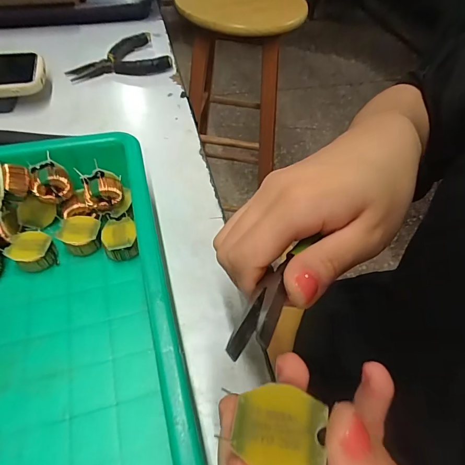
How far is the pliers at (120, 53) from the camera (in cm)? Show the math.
Edge pixels: (65, 72), (172, 60)
Real size across the view: about 14.1 cm
Apparent size = sqrt((172 - 65)^2 + (72 - 60)^2) = 108 px
Focal length: about 350 px
Distance = focal length * real size / apparent size = 350 * 14.1 / 108 = 45.7 cm
